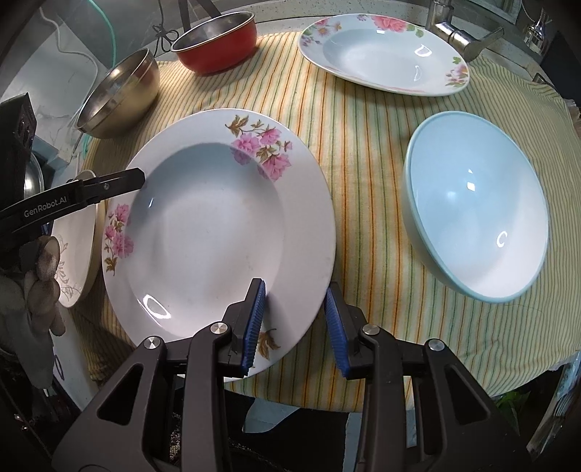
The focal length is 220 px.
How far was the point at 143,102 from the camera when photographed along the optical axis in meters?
0.20

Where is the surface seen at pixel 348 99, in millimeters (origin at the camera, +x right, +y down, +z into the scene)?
(51, -117, 172)

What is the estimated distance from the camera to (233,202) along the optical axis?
0.516 ft

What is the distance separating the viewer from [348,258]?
143mm

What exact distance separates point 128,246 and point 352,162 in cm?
19.9

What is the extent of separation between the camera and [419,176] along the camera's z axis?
0.326 feet

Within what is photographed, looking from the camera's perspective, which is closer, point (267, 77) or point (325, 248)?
point (325, 248)

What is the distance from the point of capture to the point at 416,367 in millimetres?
62

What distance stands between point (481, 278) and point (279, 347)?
0.13 metres

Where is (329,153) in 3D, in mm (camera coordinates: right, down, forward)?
(29, -59, 164)

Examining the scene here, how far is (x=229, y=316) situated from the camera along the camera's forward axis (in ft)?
0.29

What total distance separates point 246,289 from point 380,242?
9.4 cm

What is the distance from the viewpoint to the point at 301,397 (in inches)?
4.99

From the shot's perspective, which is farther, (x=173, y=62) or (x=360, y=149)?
(x=173, y=62)

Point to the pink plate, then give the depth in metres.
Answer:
(217, 232), 0.157 metres

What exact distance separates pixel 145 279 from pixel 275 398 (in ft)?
0.46

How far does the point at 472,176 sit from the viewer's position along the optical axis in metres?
0.11

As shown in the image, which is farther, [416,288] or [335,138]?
[335,138]
